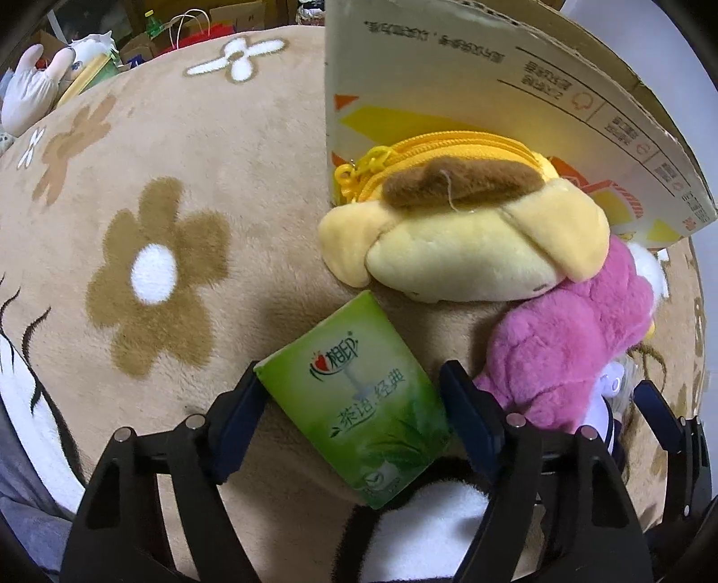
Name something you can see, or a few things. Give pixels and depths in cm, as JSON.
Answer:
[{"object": "green tissue pack", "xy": [359, 417], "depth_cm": 9.0}, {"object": "pink plush", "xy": [570, 355], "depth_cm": 7.6}]

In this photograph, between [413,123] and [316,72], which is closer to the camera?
[413,123]

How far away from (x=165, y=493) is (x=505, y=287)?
0.631 ft

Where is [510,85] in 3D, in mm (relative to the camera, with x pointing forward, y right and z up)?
(51, 43, 57)

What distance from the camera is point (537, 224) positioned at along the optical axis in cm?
6.3

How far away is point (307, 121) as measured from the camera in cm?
14.8

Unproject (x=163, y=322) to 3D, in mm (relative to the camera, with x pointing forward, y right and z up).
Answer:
(118, -99, -15)

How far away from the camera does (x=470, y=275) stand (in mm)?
79

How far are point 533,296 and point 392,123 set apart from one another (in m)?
0.078

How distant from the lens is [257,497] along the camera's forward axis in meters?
0.102

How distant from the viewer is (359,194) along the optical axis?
0.094m

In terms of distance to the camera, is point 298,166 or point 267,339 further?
point 298,166

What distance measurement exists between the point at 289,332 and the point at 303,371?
3.4 cm

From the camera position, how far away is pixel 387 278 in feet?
0.317

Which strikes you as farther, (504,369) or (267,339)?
(267,339)

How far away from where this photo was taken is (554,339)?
8.2 cm

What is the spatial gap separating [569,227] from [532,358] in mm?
50

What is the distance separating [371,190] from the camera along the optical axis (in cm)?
8.7
